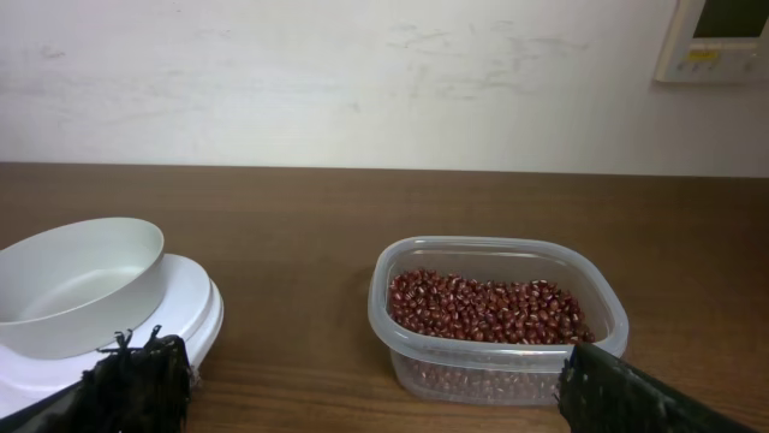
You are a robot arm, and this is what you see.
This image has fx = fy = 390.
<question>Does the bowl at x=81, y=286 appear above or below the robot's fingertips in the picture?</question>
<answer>The bowl at x=81, y=286 appears above the robot's fingertips in the picture.</answer>
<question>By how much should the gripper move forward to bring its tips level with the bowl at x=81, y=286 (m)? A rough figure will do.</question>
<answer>About 0.19 m along the axis.</answer>
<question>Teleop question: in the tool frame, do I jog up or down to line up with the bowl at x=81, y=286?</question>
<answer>You'd move down.</answer>
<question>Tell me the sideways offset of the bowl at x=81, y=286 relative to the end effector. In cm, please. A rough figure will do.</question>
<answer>About 25 cm left.</answer>
